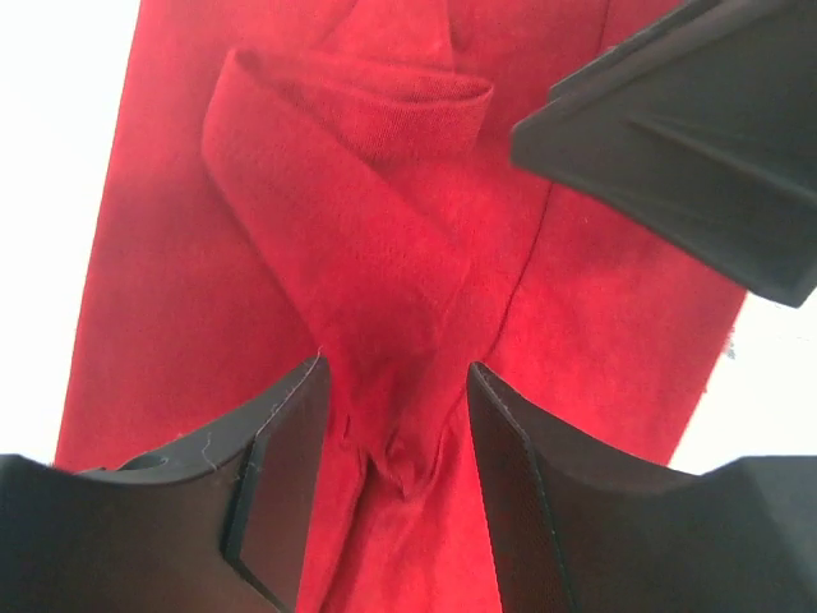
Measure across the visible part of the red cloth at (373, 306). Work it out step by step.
Real size ~ 25.7 cm
Edges: (83, 306), (738, 306)
Apparent size = 738 - 83 = 655 px
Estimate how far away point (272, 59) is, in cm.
15.6
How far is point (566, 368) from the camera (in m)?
0.202
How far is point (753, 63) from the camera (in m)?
0.096
